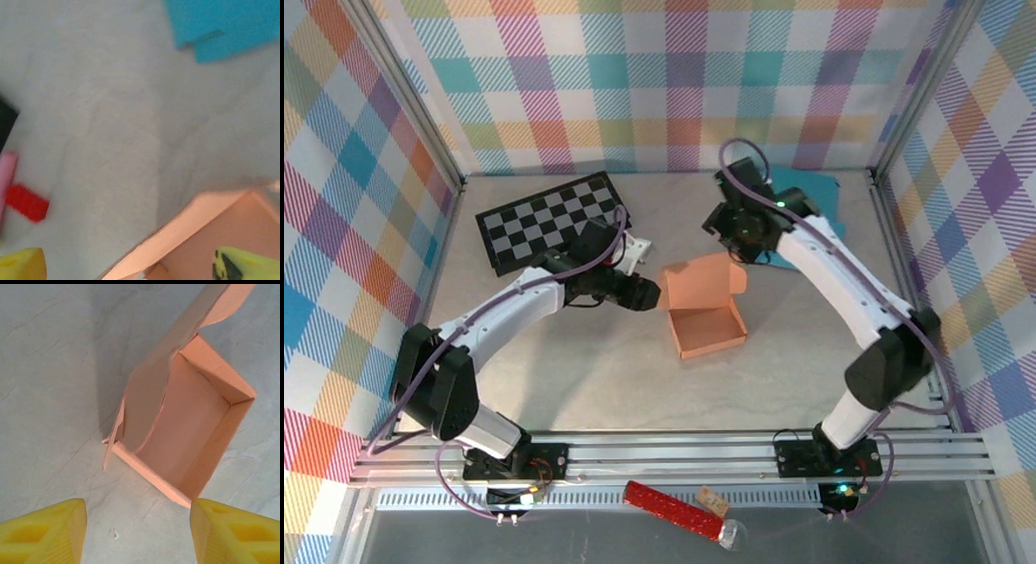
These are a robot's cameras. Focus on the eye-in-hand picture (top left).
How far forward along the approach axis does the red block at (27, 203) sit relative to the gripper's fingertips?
25.6 centimeters
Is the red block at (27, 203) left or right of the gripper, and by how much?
left: 14.1 centimeters
